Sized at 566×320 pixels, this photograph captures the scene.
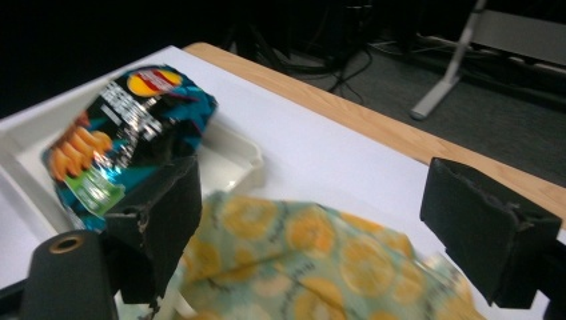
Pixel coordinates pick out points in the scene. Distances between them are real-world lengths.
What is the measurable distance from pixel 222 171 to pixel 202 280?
0.143 metres

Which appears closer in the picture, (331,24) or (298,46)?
(331,24)

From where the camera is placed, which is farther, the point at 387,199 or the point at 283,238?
the point at 387,199

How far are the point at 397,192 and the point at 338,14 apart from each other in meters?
1.338

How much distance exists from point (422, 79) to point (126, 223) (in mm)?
1781

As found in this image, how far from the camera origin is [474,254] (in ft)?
0.244

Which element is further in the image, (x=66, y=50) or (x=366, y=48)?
(x=366, y=48)

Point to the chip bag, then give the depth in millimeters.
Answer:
(126,134), 297 millimeters

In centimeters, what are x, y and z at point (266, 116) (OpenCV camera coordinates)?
(-2.5, -6.6, 44.3)

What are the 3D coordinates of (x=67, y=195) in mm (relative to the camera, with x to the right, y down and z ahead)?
(-219, 36, 293)

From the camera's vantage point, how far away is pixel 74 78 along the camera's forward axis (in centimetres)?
111.8

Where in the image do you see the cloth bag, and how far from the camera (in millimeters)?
(314, 266), 266 millimeters

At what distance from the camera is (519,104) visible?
4.615 feet

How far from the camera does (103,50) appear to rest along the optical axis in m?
1.154

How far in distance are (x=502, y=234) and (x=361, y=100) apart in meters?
1.489

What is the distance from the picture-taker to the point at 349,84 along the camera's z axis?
1575 millimetres

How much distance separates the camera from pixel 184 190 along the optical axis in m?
0.082

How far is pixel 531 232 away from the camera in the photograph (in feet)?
0.201

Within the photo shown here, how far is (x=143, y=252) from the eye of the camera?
2.54 inches
